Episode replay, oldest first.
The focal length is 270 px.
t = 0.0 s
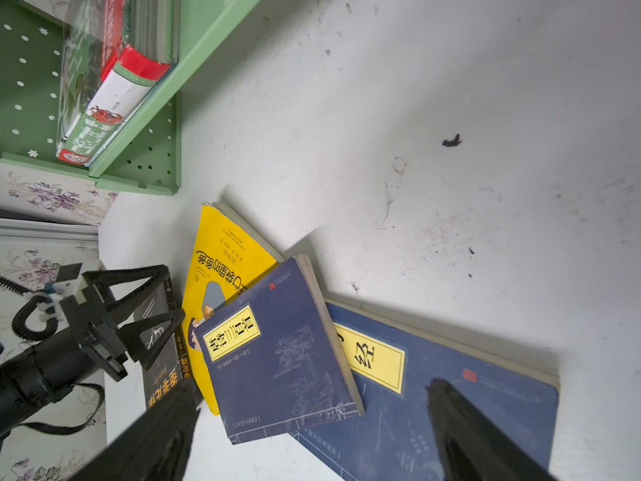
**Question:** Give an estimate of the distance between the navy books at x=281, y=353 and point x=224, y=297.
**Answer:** 11.6 cm.

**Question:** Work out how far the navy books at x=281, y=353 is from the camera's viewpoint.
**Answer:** 25.7 cm.

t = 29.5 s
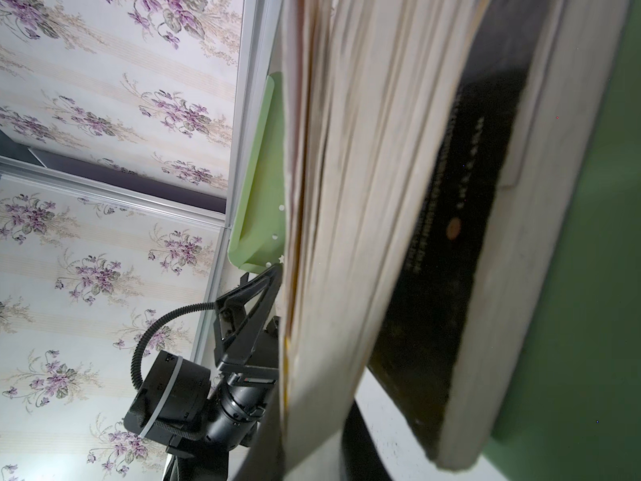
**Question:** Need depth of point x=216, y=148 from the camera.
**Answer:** 56.7 cm.

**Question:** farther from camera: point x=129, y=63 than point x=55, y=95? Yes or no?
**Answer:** No.

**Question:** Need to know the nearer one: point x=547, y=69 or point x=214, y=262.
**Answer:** Point x=547, y=69.

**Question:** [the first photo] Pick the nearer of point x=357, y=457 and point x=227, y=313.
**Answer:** Point x=357, y=457.

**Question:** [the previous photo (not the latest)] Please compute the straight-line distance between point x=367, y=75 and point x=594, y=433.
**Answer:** 27.1 cm.

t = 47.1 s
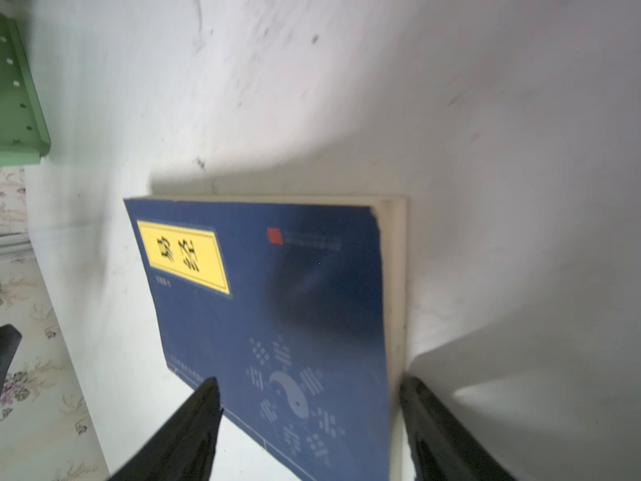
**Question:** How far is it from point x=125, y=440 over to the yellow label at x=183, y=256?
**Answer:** 40.8 cm.

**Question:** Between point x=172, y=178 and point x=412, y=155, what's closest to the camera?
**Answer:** Point x=412, y=155.

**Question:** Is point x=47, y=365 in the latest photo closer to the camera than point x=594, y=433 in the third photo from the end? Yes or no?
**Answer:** No.

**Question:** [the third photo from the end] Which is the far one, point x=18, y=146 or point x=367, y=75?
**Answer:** Point x=18, y=146.

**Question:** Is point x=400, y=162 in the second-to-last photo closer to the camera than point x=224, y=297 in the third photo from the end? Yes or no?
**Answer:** Yes.

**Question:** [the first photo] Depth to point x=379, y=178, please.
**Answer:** 23.1 cm.

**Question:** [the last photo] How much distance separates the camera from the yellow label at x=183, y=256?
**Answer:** 13.7 cm.

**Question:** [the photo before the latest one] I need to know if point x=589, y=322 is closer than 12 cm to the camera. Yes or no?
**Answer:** Yes.

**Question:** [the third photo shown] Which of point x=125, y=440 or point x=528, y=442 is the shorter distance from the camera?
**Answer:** Point x=528, y=442.

